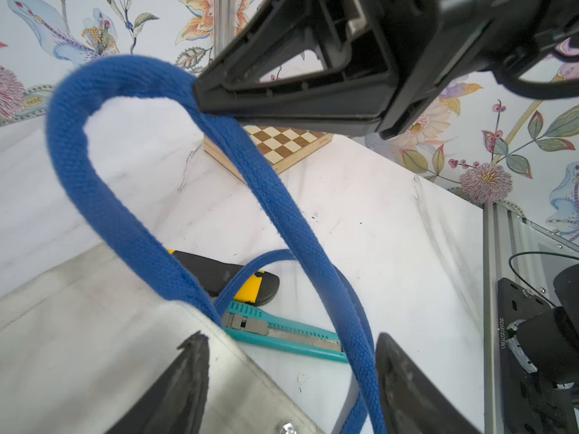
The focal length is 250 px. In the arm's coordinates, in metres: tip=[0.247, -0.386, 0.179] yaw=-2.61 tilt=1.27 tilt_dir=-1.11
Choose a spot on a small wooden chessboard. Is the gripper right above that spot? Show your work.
Small wooden chessboard: pixel (285, 145)
Spot straight below the gripper: (250, 418)
Offset right in the image ~ 0.014 m
Offset up in the image ~ 0.350 m
Image right, in the arm's axes = (cos(yaw), sin(yaw)) = (cos(-2.61), sin(-2.61)) = (-0.862, -0.507)
Image up, in the arm's axes = (-sin(yaw), cos(yaw)) = (0.507, -0.862)
Move = offset right * image right + offset up * image up = 0.014 * (-0.862, -0.507) + 0.350 * (0.507, -0.862) = (0.165, -0.309) m
New position = tip + move = (0.247, -0.386) + (0.165, -0.309) = (0.412, -0.695) m
Length of the move = sqrt(0.165**2 + (-0.309)**2) = 0.350 m
Lined up (within 0.02 m)? 0.350 >= 0.02, so no
